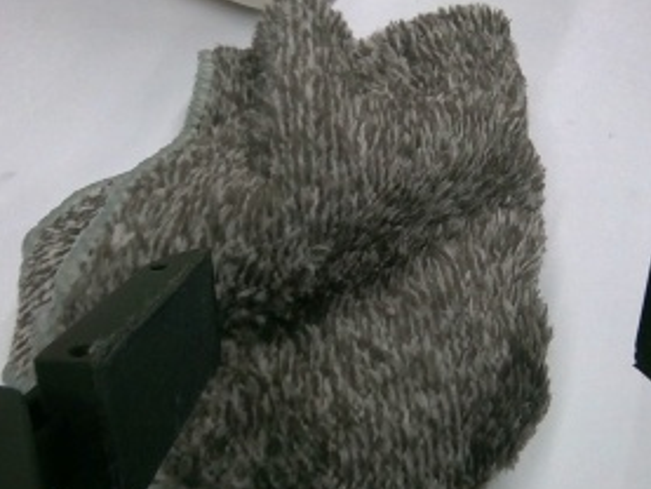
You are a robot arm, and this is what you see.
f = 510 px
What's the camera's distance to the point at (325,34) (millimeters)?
145
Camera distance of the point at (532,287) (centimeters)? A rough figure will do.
13
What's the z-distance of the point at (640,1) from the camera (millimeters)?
221
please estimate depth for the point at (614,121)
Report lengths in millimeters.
193
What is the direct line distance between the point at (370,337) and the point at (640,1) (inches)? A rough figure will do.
8
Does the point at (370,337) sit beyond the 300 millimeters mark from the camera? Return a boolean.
False
